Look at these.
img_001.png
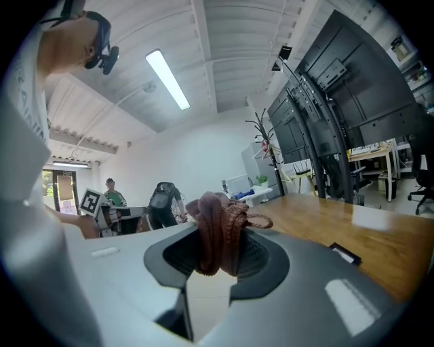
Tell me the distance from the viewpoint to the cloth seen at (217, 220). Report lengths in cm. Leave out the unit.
9
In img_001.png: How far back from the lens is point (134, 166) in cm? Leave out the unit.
253
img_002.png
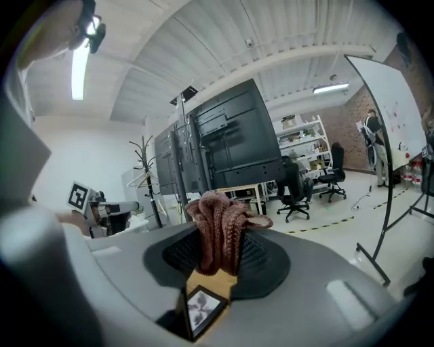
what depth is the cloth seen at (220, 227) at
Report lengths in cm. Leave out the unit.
8
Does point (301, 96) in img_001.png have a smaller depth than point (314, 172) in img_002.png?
yes
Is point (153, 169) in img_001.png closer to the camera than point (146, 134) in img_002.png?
no
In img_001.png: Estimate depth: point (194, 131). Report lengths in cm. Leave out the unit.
250
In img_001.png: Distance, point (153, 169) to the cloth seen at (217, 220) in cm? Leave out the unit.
297
